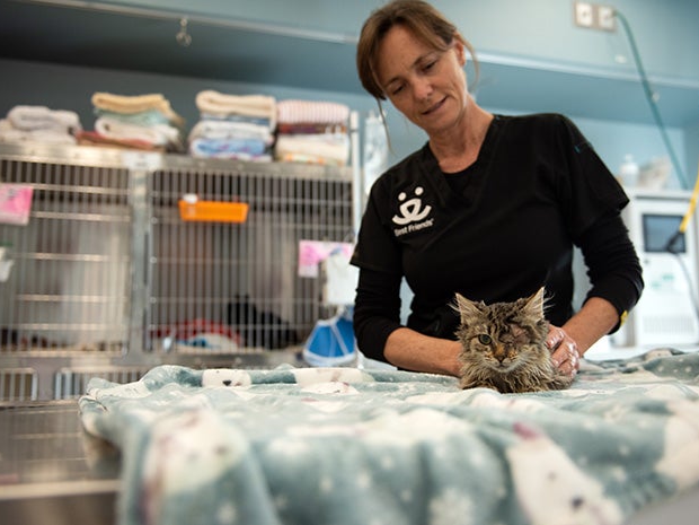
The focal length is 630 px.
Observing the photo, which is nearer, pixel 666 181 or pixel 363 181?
pixel 363 181

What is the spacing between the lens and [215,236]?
2.66 metres

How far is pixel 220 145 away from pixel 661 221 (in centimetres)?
198

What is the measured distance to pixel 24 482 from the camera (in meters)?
0.41

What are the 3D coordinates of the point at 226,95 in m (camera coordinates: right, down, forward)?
(-0.52, -0.71, 2.67)

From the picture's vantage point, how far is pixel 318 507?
1.28 feet

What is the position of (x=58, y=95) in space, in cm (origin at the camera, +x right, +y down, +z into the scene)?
(-125, -72, 272)

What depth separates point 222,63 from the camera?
2.70 m

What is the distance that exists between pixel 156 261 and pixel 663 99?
2551 mm

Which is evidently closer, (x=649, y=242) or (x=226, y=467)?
(x=226, y=467)

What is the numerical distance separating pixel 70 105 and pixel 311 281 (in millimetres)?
1287

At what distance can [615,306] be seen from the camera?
1045 mm

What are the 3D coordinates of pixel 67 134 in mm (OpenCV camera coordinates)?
(-1042, -470, 2335)

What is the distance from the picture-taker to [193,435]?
1.24 ft

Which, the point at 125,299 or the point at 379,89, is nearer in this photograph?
the point at 379,89

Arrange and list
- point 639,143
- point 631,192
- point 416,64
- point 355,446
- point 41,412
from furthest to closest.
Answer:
1. point 639,143
2. point 631,192
3. point 416,64
4. point 41,412
5. point 355,446

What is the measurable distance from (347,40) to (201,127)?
662mm

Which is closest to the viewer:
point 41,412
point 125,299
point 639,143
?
point 41,412

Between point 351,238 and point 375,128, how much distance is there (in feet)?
1.68

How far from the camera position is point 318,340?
2318 mm

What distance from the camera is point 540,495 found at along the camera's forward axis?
1.36 ft

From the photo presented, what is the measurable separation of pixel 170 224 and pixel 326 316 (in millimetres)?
749

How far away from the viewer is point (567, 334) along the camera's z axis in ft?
3.24
